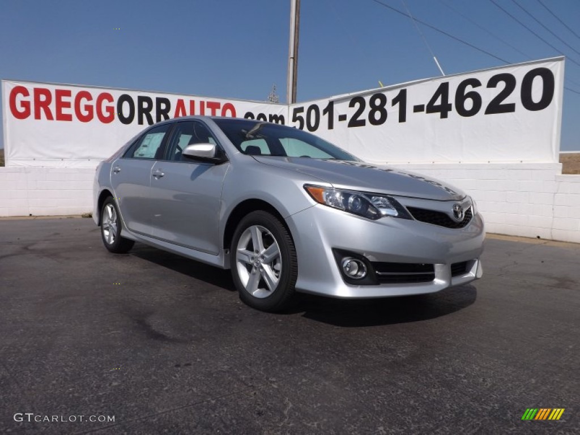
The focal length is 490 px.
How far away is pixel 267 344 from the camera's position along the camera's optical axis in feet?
9.80

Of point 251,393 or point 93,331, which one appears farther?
point 93,331

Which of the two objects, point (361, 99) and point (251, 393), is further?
point (361, 99)

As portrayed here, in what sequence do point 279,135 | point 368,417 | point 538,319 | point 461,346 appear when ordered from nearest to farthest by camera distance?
point 368,417 < point 461,346 < point 538,319 < point 279,135

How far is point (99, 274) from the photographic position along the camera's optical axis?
4820 millimetres

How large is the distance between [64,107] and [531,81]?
936 centimetres

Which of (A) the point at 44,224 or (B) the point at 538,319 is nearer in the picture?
(B) the point at 538,319

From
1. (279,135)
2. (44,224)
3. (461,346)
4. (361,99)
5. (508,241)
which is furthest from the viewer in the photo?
(361,99)

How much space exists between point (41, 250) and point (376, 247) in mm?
4885

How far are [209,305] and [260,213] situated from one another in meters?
0.86

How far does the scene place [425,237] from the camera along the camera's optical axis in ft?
10.4

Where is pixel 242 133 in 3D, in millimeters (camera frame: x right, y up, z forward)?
(-418, 729, 4312)

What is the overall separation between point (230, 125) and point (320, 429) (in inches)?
118

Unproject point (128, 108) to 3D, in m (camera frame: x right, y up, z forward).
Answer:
(-3.79, 2.56, 11.59)

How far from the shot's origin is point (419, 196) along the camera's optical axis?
10.9 feet

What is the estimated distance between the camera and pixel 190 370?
2592 millimetres

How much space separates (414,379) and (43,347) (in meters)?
2.10

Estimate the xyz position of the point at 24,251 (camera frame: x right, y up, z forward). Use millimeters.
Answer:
(-3306, -419, 6141)

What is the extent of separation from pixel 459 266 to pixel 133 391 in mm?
2303

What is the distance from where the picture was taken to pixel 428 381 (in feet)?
8.32

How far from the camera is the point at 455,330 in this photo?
3.35 meters

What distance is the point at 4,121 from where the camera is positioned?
1044cm

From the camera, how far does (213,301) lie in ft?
12.8
